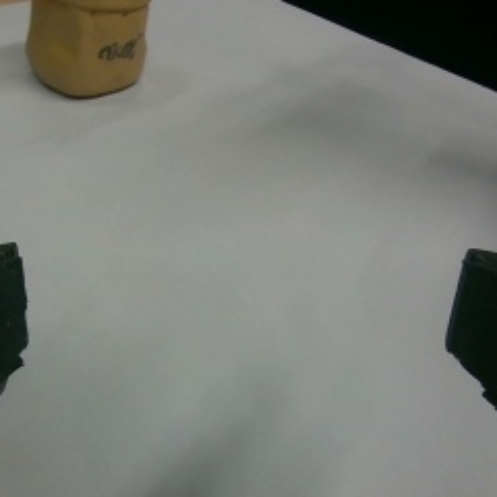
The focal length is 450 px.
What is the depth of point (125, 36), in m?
0.30
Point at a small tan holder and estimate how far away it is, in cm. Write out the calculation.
Position in the image: (88, 48)
Edge pixels: (27, 49), (145, 49)
Size in the image = 145 - 27 = 118 px
Real size ~ 8.1 cm
Distance = focal length * real size / size in the image = 450 * 8.1 / 118 = 30.9 cm
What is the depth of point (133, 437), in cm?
16.1
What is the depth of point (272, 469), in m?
0.16
